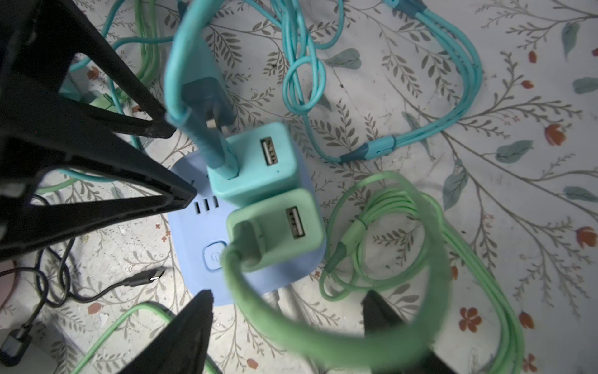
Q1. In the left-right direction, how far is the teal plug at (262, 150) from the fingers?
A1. Should be 0.010 m to the left.

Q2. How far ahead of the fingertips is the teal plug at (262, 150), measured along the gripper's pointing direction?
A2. 0.027 m along the approach axis.

